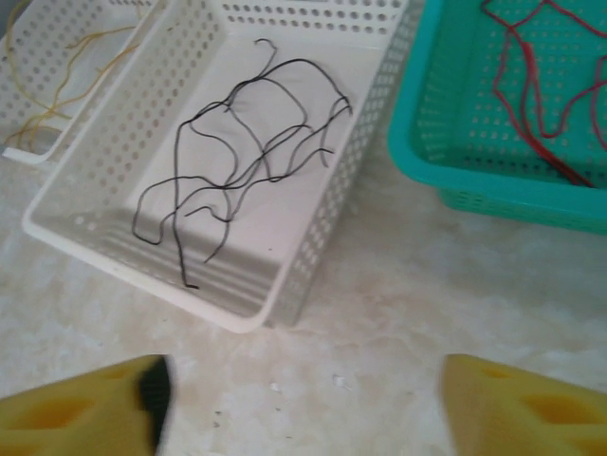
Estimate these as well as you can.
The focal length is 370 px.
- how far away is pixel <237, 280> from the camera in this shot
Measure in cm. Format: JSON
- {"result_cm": 33.7}
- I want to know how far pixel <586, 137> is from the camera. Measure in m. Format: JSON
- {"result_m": 0.303}
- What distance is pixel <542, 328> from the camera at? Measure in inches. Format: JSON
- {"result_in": 10.3}
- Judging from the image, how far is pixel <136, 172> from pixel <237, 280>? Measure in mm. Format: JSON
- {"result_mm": 181}
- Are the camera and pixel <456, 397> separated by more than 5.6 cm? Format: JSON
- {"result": true}
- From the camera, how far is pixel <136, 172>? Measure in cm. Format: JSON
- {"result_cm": 41.0}
